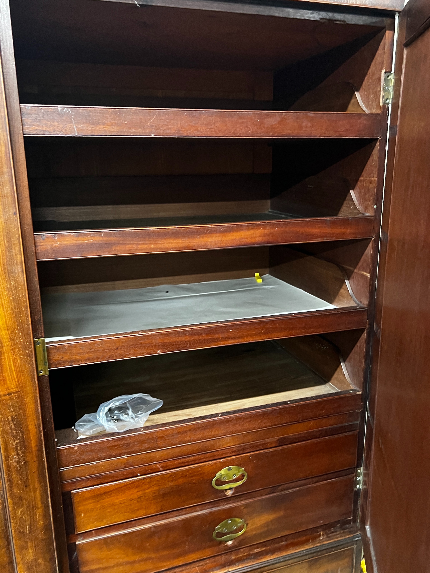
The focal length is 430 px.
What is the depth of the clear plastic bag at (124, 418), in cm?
109.7
